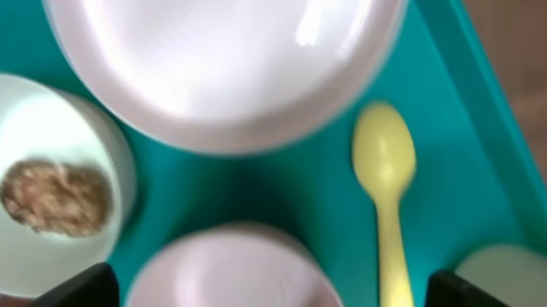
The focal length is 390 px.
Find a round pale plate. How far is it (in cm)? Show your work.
Pixel: (226, 29)
Edge pixels: (60, 43), (391, 43)
Size in pixels = 391 - 60 = 331 px
Physical size: about 17.1 cm
Distance = focal length * physical size / size in pixels = 390 * 17.1 / 331 = 20.1 cm
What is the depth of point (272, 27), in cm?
20.9
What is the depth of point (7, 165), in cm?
23.8
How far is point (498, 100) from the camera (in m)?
0.19
